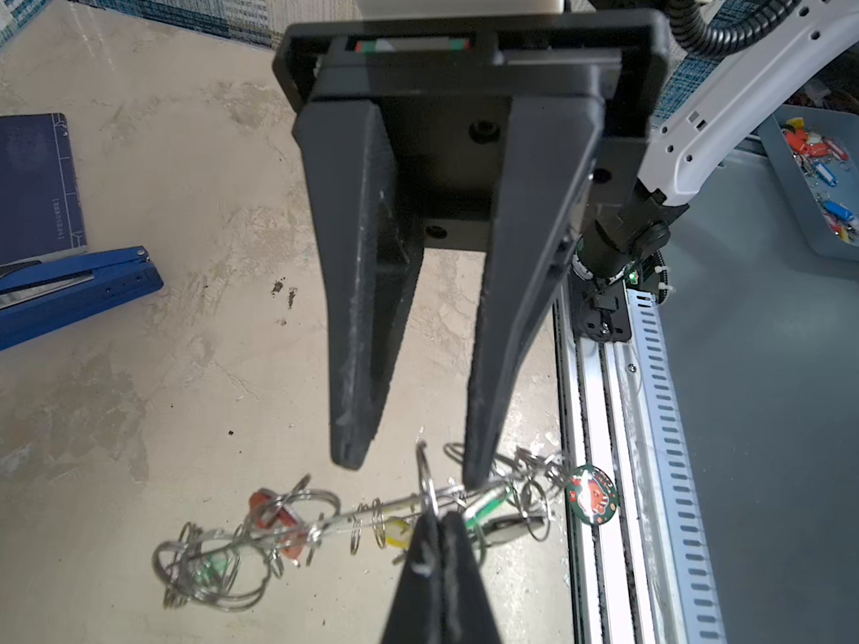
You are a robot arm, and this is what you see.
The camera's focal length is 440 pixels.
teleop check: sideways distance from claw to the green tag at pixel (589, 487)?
15.0 cm to the right.

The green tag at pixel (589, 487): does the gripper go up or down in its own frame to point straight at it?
Down.

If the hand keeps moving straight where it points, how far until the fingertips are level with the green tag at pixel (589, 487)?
About 22.7 cm.

